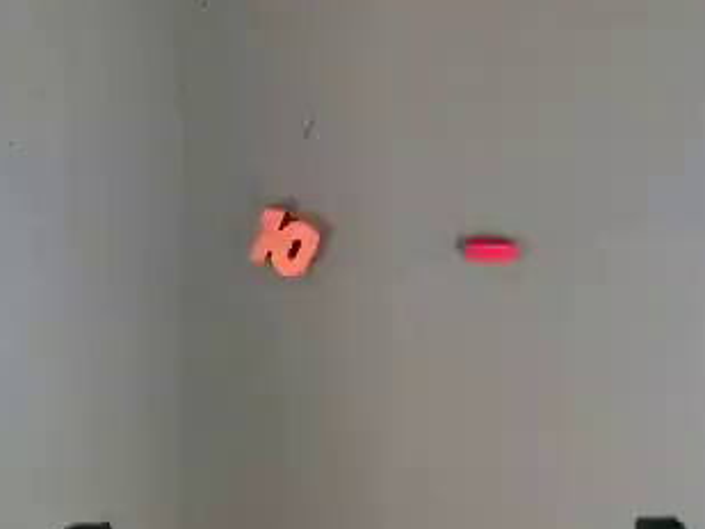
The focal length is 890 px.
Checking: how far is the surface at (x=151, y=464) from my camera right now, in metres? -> 0.627
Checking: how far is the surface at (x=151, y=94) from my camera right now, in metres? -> 0.571
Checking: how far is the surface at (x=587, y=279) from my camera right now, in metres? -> 0.573
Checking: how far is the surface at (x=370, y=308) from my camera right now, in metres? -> 0.590
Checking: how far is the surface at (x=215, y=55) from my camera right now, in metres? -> 0.563
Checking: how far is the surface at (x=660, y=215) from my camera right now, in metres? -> 0.559
